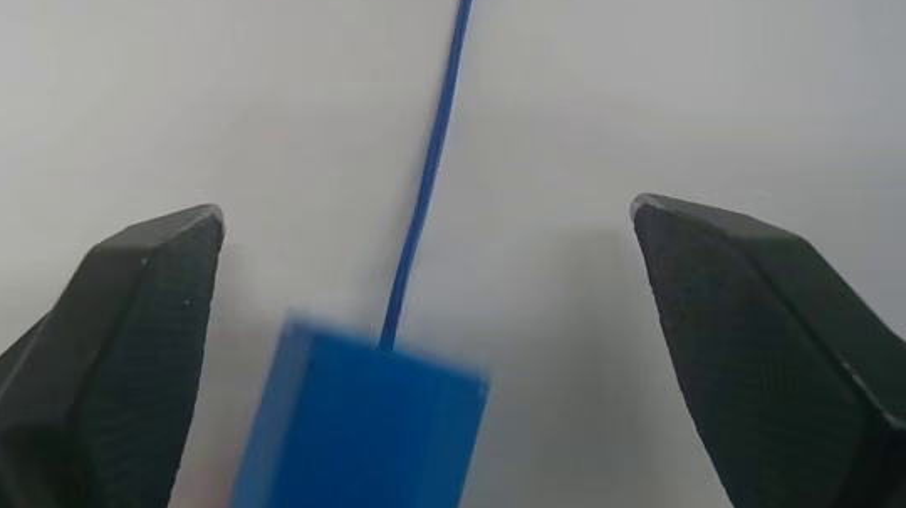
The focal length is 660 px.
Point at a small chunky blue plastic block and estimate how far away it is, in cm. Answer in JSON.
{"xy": [356, 460], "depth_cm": 8.0}
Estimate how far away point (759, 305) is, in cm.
6.9
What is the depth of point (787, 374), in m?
0.065
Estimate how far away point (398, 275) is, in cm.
11.3
